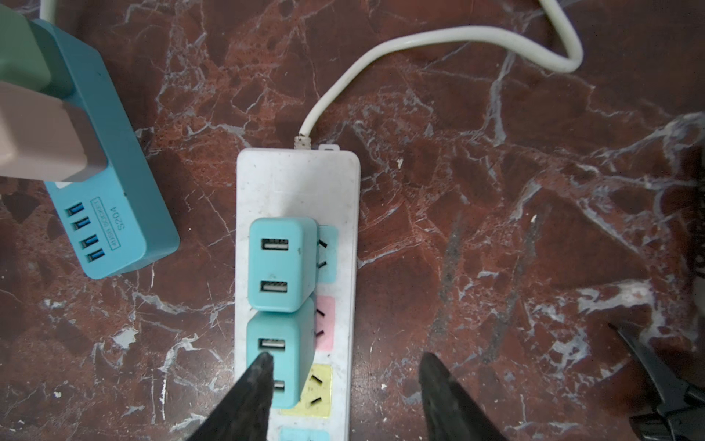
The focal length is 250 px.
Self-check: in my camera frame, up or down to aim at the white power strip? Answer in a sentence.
Going by the hand-eye camera, the hand must shift toward the white power strip up.

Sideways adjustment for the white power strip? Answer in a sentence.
To line the gripper up with the white power strip, it needs to move 0.031 m left.

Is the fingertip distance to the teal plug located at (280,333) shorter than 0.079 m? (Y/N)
Y

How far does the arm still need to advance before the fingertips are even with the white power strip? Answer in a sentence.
The forward offset of the white power strip from the gripper's fingertips along the tool axis is 0.089 m.

